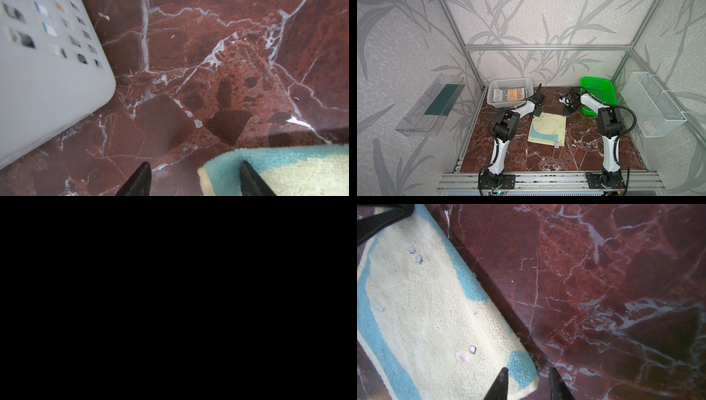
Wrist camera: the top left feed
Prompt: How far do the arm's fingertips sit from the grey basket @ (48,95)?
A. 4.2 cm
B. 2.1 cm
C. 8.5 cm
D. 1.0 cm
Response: C

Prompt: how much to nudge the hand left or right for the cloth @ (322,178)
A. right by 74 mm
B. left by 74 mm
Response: A

